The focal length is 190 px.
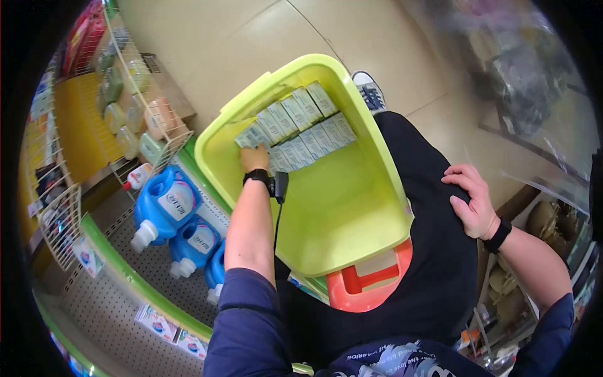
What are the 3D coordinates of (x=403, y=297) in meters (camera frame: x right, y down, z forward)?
(0.174, 0.190, 0.301)

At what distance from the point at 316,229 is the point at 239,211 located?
38.2cm

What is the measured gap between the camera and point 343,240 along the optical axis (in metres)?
0.58

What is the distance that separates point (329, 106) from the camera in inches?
17.89

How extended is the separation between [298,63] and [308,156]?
32.6cm

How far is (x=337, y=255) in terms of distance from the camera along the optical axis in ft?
1.83

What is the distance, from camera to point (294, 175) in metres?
0.74

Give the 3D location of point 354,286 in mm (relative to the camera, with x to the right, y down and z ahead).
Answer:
(198, 417, 825)

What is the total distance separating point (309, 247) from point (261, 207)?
1.065 feet

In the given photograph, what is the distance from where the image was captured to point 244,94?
31.9 centimetres

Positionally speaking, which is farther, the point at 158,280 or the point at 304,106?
the point at 158,280

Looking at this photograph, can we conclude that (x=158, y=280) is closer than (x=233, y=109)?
No

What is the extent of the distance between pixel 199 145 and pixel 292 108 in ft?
0.81

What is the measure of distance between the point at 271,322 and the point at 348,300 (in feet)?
1.13

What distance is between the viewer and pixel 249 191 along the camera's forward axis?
1.212ft

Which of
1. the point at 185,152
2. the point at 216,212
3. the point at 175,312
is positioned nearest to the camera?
the point at 175,312

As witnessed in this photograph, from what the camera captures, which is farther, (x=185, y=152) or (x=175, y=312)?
(x=185, y=152)

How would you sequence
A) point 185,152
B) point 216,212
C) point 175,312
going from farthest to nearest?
point 216,212 → point 185,152 → point 175,312

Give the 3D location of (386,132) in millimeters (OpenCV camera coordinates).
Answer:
(193, -167, 454)

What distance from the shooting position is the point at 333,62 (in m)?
0.28

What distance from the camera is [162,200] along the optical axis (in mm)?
425

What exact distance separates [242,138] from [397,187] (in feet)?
1.39

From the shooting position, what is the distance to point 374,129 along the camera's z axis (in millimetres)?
334
